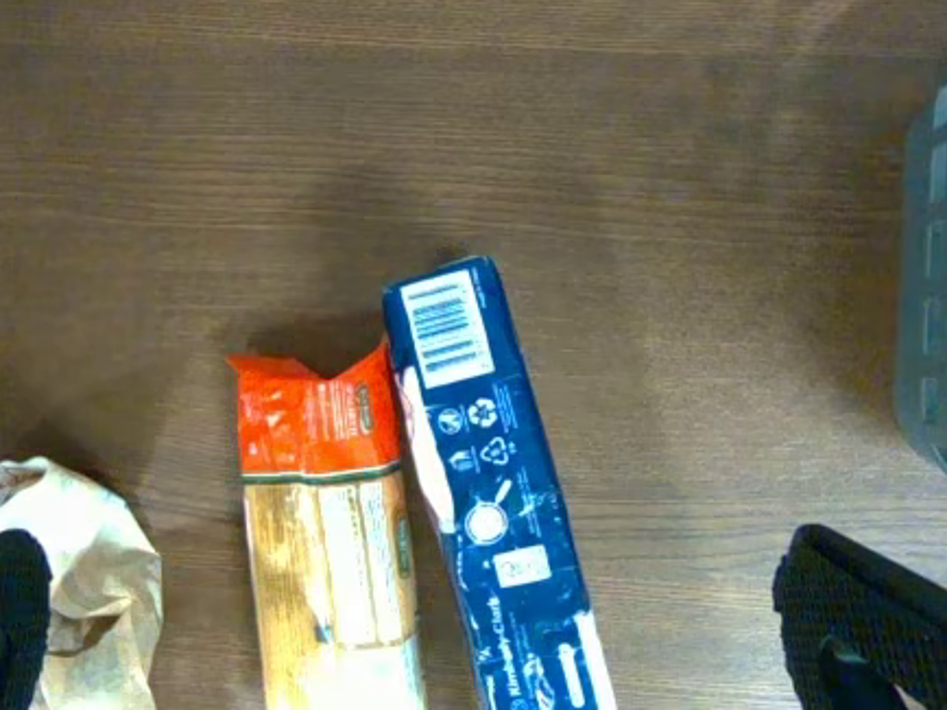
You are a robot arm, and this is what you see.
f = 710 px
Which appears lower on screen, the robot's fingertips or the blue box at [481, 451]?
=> the robot's fingertips
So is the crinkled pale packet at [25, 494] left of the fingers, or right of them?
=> left
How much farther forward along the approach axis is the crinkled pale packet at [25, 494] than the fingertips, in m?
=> 0.185 m
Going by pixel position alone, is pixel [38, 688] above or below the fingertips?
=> below
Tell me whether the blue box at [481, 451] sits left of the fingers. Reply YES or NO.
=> NO
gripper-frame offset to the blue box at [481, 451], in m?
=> right by 0.020 m, down by 0.111 m, forward by 0.175 m
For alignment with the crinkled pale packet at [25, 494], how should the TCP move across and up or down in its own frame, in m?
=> left by 0.190 m, down by 0.144 m
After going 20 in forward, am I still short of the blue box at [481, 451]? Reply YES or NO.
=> NO
